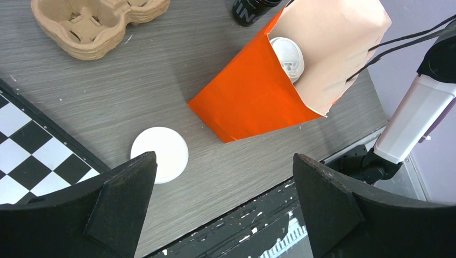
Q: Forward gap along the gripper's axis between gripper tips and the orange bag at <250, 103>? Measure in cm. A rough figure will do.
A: Around 15 cm.
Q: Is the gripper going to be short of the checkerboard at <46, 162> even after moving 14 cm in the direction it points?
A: Nope.
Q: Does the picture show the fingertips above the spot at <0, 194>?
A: Yep.
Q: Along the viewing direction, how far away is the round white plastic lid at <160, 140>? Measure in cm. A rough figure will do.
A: Around 38 cm.
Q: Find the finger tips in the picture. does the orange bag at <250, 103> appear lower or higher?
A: Higher.
